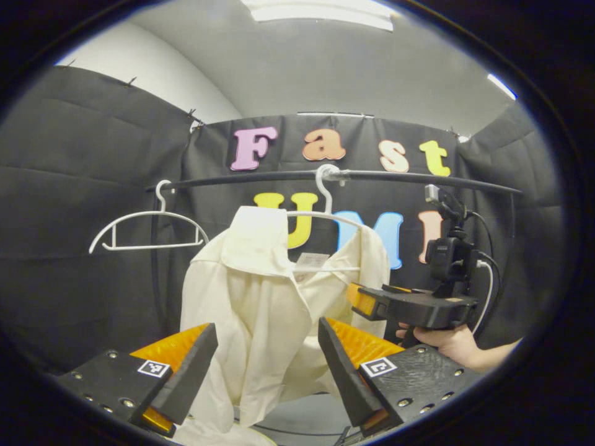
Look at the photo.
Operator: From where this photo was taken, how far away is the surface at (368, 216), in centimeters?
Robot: 84.1 centimetres.
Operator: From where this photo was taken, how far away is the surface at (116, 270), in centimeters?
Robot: 62.8 centimetres.
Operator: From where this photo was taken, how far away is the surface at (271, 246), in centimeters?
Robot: 28.1 centimetres.
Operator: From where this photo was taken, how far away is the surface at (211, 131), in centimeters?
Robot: 119.5 centimetres.
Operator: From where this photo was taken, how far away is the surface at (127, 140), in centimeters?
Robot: 71.0 centimetres.
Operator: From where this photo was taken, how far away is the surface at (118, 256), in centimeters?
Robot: 65.7 centimetres.
